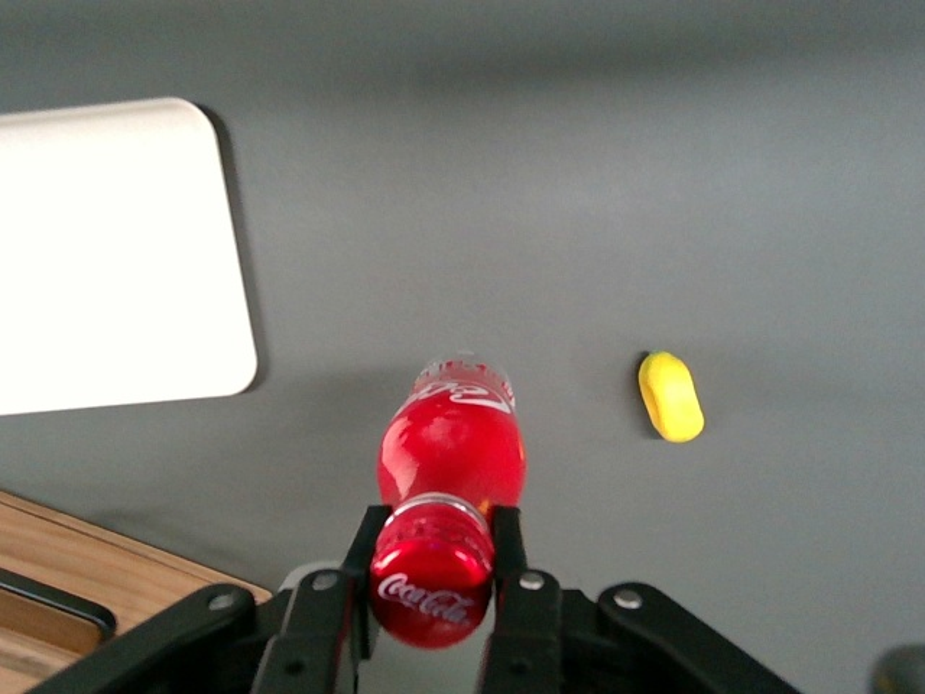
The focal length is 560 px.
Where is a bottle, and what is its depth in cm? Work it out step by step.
Position in the image: (451, 466)
Edges: (382, 496), (515, 504)
Size in the image = √((515 − 382)² + (504 − 496)²) = 133 px
Physical size ≈ 3.9 cm
Depth = focal length × physical size / size in the image = 560 × 3.9 / 133 = 16.4 cm
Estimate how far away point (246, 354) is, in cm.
53.0
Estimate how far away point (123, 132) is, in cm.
48.4
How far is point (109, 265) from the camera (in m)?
0.510
